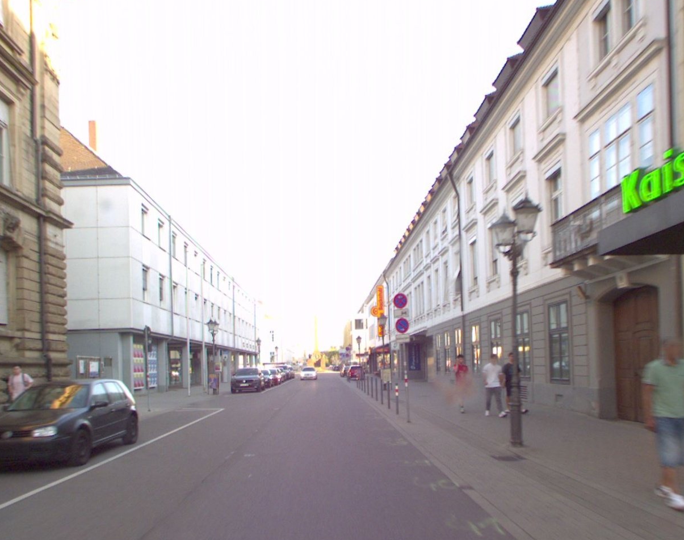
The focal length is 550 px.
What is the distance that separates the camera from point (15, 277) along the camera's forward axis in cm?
1908

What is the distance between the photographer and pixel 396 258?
50.6 metres

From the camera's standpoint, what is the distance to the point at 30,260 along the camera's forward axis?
19.7m

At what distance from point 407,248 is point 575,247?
31.5 meters

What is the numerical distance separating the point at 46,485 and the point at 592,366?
13.0 meters

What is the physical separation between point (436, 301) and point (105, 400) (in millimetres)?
26792

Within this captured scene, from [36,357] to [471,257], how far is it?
63.1 ft

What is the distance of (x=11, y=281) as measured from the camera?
19.0m

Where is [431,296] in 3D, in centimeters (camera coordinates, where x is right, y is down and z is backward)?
(583, 184, -3622)

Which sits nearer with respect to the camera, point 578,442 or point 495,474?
point 495,474

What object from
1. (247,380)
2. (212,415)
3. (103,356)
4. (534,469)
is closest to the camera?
(534,469)

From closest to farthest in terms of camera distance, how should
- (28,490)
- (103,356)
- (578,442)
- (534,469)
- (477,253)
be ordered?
(28,490), (534,469), (578,442), (477,253), (103,356)

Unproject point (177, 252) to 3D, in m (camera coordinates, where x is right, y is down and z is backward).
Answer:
(-11.60, -1.07, -39.21)

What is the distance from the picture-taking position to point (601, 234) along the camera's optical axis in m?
10.1

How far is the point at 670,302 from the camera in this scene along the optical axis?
37.6ft

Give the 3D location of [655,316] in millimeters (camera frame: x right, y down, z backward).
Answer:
(7090, 1103, -12683)

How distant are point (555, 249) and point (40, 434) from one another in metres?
12.9

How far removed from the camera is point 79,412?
902cm

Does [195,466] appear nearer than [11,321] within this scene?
Yes

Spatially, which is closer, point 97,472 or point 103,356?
point 97,472

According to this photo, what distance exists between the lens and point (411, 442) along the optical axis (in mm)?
10379

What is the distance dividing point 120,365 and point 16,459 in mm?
21765

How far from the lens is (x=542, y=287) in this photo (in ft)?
59.2
